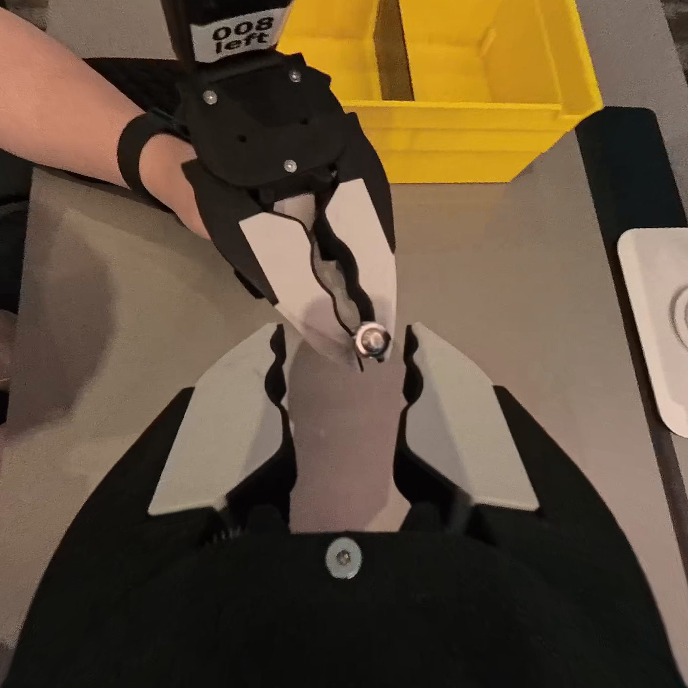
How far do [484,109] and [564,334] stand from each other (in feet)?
0.732

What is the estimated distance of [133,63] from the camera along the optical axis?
30.0 centimetres

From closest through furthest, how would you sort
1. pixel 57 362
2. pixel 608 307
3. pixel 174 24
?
1. pixel 174 24
2. pixel 57 362
3. pixel 608 307

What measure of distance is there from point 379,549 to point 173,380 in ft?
0.880

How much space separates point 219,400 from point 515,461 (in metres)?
0.077

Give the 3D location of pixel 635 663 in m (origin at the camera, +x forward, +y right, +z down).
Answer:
(0.042, 0.040, 0.044)

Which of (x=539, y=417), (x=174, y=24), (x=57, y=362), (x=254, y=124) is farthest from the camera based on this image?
(x=539, y=417)

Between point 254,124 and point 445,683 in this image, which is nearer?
point 445,683

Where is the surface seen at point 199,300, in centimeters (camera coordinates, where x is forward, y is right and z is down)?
(28.6, -13.2, -4.1)

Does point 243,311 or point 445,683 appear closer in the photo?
point 445,683

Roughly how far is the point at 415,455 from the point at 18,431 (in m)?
0.335

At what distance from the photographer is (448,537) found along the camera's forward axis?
0.174ft

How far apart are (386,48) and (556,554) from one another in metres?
0.422

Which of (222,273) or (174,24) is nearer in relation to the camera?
(174,24)

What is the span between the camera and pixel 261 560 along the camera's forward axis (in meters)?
0.050

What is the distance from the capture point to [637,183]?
1.179 feet

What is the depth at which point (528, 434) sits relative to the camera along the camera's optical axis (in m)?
0.077

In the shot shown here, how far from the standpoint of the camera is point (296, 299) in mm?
146

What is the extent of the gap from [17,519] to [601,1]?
33.84 inches

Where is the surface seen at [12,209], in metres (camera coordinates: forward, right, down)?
(0.479, -0.507, -0.207)

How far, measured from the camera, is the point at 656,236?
0.344 m

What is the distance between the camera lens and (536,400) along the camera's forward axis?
30.0 cm

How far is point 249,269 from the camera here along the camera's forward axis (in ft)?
0.464
